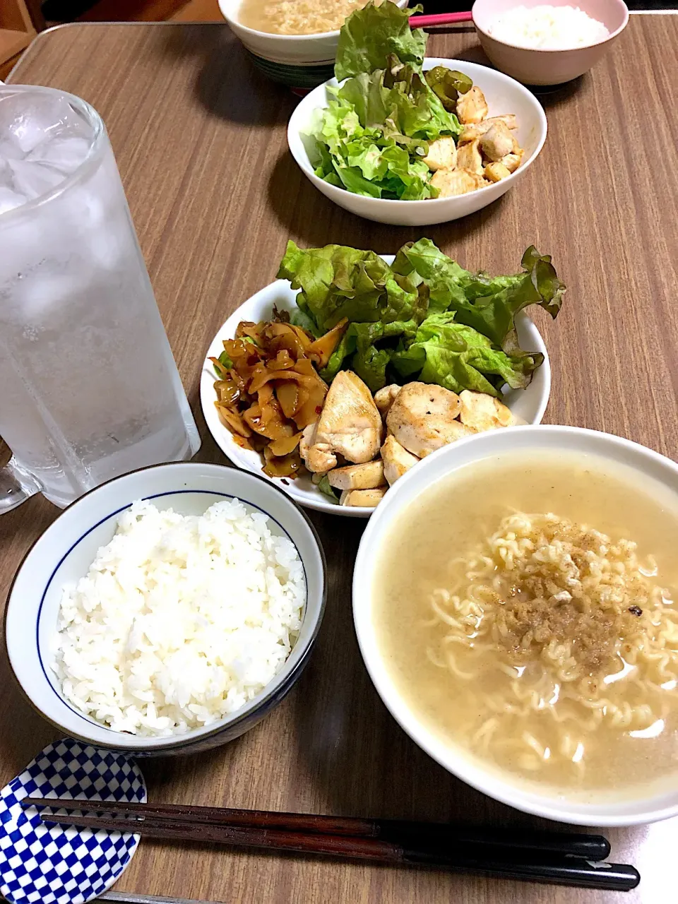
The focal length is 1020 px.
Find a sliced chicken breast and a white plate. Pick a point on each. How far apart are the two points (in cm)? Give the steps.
Sliced chicken breast: pixel (345, 425), depth ≈ 50.9 cm
White plate: pixel (306, 487), depth ≈ 52.1 cm
Gap in the image plane ≈ 3.8 cm
Depth gap = 52.1 - 50.9 = 1.2 cm
Total distance = √(gap in the image plane² + depth gap²) = √(3.8² + 1.2²) = 4.0 cm
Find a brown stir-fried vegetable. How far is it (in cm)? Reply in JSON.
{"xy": [272, 387], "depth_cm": 53.4}
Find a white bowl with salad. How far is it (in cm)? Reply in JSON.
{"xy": [374, 366], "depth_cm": 54.3}
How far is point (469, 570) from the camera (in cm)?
44.4
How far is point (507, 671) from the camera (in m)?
0.421
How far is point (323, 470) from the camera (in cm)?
50.5
